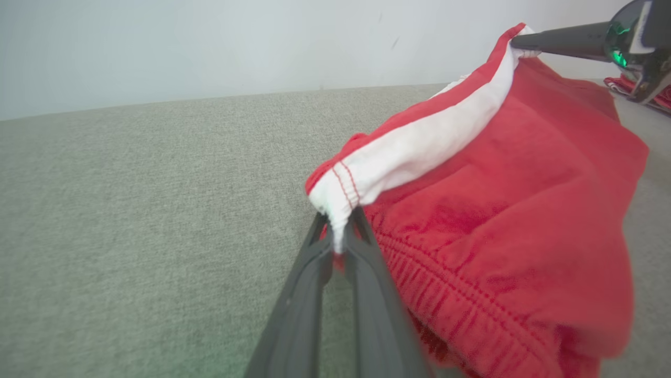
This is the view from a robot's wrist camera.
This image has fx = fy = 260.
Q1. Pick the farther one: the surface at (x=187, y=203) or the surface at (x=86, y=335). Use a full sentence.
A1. Of the pair the surface at (x=187, y=203) and the surface at (x=86, y=335), the one farther out is the surface at (x=187, y=203).

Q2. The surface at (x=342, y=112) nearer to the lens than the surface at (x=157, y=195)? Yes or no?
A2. No

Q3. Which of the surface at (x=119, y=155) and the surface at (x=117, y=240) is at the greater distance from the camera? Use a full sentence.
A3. Between the surface at (x=119, y=155) and the surface at (x=117, y=240), the object deeper in the scene is the surface at (x=119, y=155).

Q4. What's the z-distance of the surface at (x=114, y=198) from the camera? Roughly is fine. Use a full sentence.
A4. The camera is separated from the surface at (x=114, y=198) by 6 in.

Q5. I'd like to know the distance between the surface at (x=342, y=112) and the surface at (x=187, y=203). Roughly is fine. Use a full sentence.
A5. Going straight from the surface at (x=342, y=112) to the surface at (x=187, y=203) covers 6 in.

